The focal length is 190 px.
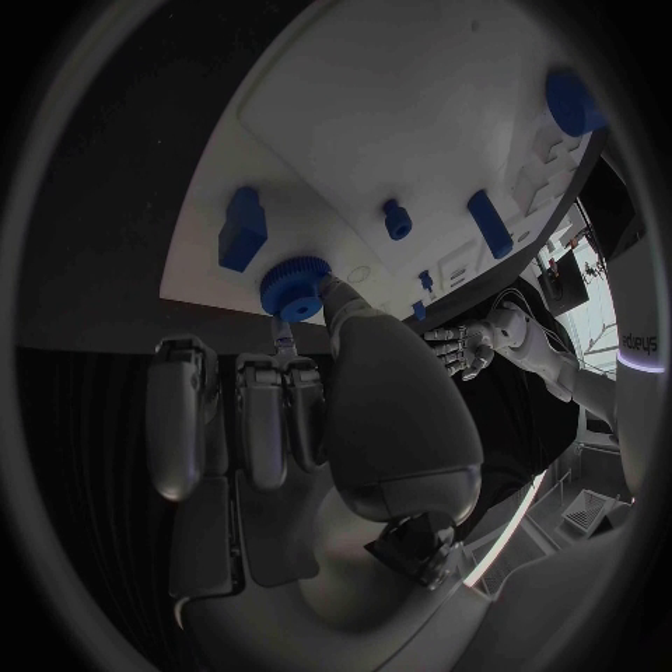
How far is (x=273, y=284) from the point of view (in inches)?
4.84

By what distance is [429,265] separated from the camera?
0.20m

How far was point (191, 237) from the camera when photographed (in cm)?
7.8

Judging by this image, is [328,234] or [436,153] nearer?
[436,153]

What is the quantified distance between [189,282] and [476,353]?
1.578ft

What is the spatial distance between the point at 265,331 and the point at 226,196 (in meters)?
0.16

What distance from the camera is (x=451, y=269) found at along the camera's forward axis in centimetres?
20.8

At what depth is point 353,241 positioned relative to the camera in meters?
0.13

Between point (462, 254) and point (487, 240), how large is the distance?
0.357 ft

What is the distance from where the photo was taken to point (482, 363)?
1.064 ft

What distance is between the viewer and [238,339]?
0.689 ft

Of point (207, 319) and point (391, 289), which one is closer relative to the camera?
point (207, 319)

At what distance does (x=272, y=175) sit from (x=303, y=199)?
20 mm

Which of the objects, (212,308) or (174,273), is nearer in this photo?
(174,273)

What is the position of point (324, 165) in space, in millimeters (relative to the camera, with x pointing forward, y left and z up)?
(62, 3, 53)

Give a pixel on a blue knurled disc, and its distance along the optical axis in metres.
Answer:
(296,284), 0.131 metres

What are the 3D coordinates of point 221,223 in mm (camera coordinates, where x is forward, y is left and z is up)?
(80, 57, 46)

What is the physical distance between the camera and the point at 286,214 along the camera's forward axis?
92 millimetres
